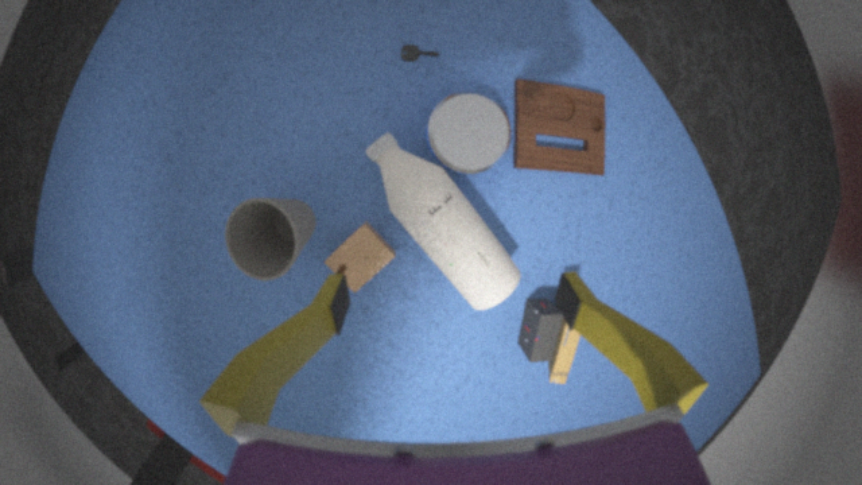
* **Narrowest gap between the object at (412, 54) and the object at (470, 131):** 0.052 meters
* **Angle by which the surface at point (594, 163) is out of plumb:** 90°
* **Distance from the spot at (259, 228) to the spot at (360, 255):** 0.113 meters
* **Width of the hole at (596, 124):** 0.018 meters
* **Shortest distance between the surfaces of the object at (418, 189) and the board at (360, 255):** 0.031 meters
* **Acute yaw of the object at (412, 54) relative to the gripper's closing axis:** 3°
